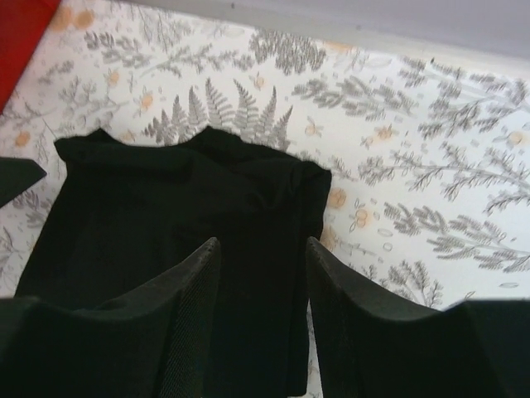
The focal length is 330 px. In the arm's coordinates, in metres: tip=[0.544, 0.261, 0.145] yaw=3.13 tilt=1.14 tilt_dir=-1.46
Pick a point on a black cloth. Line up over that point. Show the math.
Black cloth: pixel (135, 207)
Where the gripper would land: (299, 261)
Offset right in the picture ≈ -0.145 m
Offset up in the picture ≈ 0.049 m
Picture right, in the arm's axes = (cos(yaw), sin(yaw)) = (cos(3.13), sin(3.13)) = (-1.000, 0.012)
Picture up, in the arm's axes = (-sin(yaw), cos(yaw)) = (-0.012, -1.000)
Move = offset right × picture right + offset up × picture up = -0.145 × (-1.000, 0.012) + 0.049 × (-0.012, -1.000) = (0.144, -0.051) m
Goal = tip + move = (0.544, 0.261) + (0.144, -0.051) = (0.688, 0.210) m
Length of the move = √(0.144² + (-0.051)²) = 0.153 m
Lined up before the move (within 0.02 m)? 0.153 ≥ 0.02, so no
